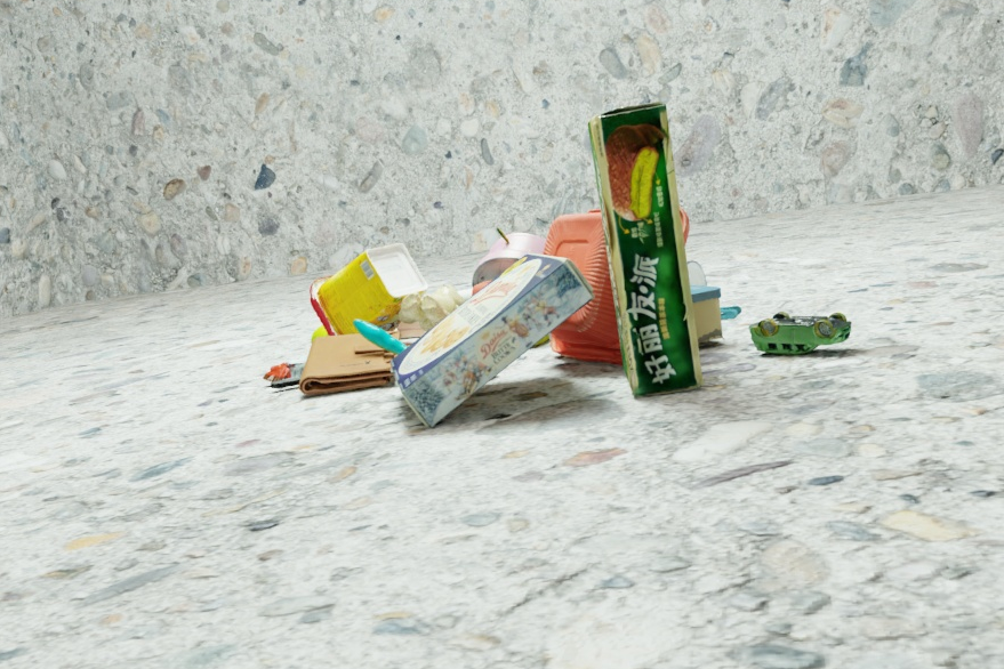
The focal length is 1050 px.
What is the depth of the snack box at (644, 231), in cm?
90.8
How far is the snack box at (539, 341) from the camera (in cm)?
125.4
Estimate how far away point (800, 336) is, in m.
0.945
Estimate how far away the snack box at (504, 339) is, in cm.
96.0
